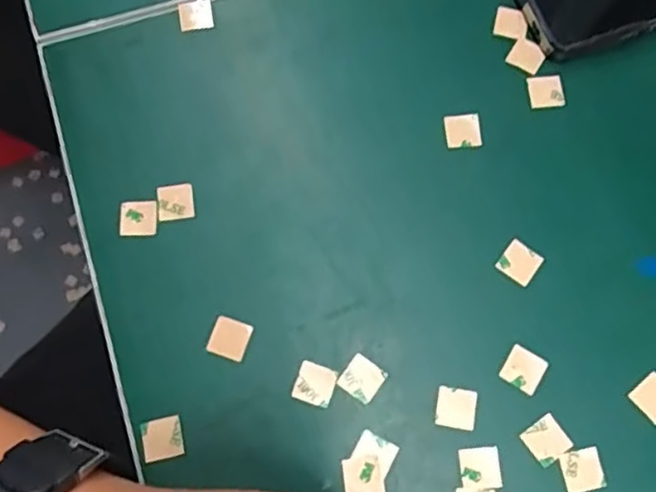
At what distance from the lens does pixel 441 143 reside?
0.300m

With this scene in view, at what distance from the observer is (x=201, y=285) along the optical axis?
0.282 metres

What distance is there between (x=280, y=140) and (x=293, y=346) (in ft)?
0.307

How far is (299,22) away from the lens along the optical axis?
31.6cm

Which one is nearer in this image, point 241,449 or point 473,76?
point 241,449

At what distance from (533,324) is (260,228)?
0.123m

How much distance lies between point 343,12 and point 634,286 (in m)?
0.180

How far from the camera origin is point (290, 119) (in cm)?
30.4

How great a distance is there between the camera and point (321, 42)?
0.311 metres

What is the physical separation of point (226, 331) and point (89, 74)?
0.461 ft

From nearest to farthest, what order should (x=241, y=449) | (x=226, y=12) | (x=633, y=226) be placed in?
(x=241, y=449) < (x=633, y=226) < (x=226, y=12)

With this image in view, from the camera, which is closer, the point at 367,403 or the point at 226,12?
the point at 367,403

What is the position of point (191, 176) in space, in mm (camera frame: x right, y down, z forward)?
(-61, -31, 296)

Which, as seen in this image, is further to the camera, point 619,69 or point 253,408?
point 619,69

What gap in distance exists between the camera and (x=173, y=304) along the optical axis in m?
0.279

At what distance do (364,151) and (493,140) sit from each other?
5.8 centimetres

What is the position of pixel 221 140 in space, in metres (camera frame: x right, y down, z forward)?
(-0.048, -0.048, 0.302)

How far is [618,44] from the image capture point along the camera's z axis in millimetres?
309

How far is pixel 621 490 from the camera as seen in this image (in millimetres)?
259

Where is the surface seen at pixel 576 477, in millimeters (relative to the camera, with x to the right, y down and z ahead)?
(97, 90, 260)

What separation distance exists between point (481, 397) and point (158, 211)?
0.157 meters

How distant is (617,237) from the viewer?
0.288 meters

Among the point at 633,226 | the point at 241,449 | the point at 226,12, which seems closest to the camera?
the point at 241,449
